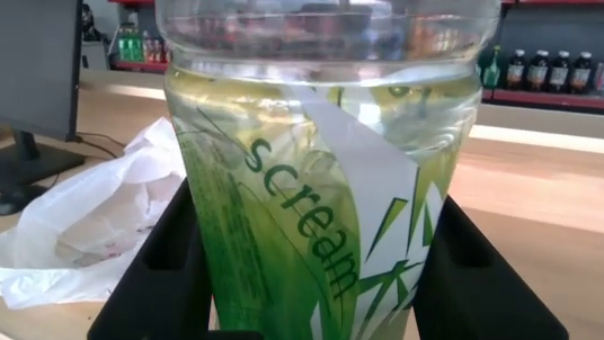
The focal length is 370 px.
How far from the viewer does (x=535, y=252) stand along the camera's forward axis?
506 millimetres

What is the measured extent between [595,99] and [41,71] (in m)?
2.060

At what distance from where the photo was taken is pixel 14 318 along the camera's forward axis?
36.7cm

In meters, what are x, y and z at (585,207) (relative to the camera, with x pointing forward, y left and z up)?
(0.552, -0.405, -0.054)

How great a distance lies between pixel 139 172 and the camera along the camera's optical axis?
0.581 metres

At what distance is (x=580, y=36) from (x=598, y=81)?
0.279 metres

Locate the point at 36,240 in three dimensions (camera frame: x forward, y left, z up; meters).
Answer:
(0.443, 0.334, -0.089)

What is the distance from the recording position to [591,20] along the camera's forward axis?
180.2 centimetres

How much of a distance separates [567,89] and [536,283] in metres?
1.694

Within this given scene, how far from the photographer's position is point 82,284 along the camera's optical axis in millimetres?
334

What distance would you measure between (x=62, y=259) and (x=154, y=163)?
20.2cm

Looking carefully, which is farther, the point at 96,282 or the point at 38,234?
the point at 38,234

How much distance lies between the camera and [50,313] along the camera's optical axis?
0.373 meters

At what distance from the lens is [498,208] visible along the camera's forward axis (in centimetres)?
59.5

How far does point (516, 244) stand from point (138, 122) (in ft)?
2.494

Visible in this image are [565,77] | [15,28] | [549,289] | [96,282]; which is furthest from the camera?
[565,77]

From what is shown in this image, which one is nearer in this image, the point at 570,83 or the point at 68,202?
the point at 68,202

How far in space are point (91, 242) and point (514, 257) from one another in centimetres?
56.3

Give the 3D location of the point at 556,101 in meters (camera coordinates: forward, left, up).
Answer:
(1.762, -1.164, 0.313)

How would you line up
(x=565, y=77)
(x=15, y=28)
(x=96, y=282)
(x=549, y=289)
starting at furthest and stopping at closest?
(x=565, y=77)
(x=15, y=28)
(x=549, y=289)
(x=96, y=282)

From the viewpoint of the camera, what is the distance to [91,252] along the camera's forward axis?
1.526 feet

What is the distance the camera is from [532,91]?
1819mm

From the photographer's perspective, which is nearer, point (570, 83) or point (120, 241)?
point (120, 241)
